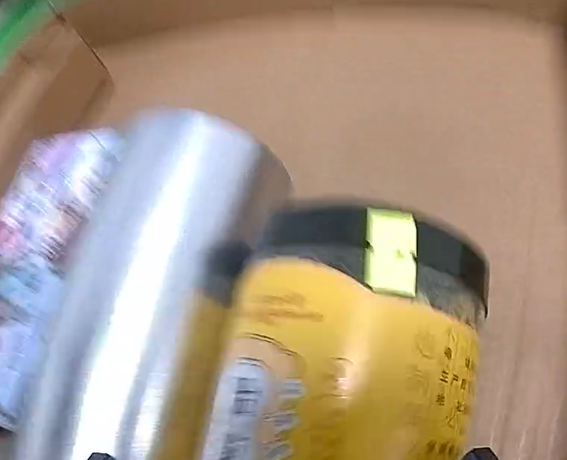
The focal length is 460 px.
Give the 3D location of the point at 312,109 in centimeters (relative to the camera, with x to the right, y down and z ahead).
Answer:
(1.9, -8.3, 30.6)

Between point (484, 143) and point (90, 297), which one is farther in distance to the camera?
point (484, 143)

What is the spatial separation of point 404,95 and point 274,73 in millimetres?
102

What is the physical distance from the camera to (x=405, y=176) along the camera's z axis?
257 millimetres

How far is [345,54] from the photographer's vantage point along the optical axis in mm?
326

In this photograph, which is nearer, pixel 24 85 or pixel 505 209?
pixel 505 209

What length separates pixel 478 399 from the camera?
18.3 centimetres

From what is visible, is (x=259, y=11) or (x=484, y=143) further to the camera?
(x=259, y=11)

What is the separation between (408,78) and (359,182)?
9.5 cm

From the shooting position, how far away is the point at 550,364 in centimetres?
18.1

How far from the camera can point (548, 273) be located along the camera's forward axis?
20.4 cm

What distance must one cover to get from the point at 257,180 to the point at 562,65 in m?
0.239

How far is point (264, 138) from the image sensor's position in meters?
0.306

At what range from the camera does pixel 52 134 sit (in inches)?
13.58

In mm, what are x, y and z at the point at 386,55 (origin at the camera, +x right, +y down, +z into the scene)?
(73, -130, 314)

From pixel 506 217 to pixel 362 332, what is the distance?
144 millimetres

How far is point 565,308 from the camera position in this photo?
0.630ft
